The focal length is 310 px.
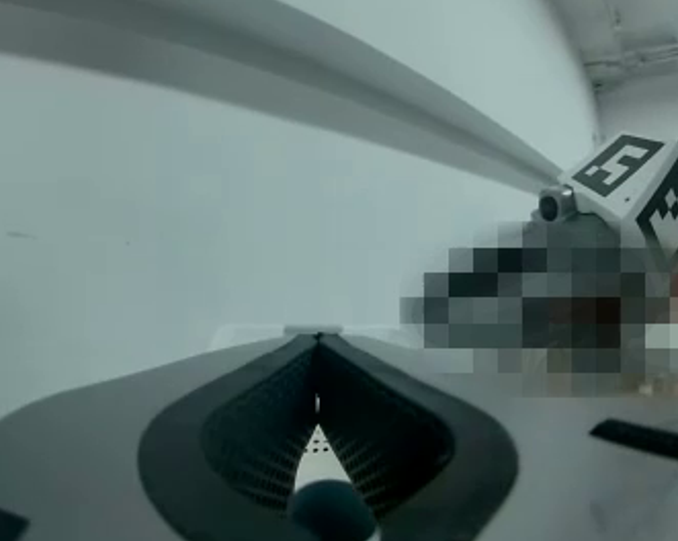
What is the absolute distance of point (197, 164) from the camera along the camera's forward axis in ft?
1.67

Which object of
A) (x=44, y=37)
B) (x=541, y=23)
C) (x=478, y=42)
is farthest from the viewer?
(x=541, y=23)

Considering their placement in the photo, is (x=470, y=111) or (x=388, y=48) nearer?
(x=388, y=48)

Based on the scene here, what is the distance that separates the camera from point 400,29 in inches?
22.49

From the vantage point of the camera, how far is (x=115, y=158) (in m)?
0.42

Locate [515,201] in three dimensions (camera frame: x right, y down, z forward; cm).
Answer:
(89.4, -30.4, 144.2)

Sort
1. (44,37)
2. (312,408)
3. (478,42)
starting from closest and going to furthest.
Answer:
(312,408) < (44,37) < (478,42)

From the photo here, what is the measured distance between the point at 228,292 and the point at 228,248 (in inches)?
3.46

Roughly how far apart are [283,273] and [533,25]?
76.32 inches

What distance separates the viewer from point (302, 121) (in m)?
0.62

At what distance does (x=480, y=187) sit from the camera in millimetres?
1178

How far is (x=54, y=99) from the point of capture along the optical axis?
0.33 meters

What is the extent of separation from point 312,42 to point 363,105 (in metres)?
0.24

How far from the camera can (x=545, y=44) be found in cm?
141.2

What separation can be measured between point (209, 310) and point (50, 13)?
0.62 meters

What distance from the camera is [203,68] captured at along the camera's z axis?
1.517ft

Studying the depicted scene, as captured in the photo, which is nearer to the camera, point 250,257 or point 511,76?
point 250,257

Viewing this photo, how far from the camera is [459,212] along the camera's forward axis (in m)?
1.10

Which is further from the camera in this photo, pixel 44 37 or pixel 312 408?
pixel 44 37

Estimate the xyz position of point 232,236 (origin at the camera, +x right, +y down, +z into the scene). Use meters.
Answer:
(-0.209, -0.061, 0.590)

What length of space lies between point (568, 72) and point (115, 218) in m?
3.03

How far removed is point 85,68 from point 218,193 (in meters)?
0.33

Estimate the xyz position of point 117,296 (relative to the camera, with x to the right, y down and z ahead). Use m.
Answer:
(-0.381, 0.065, 0.483)
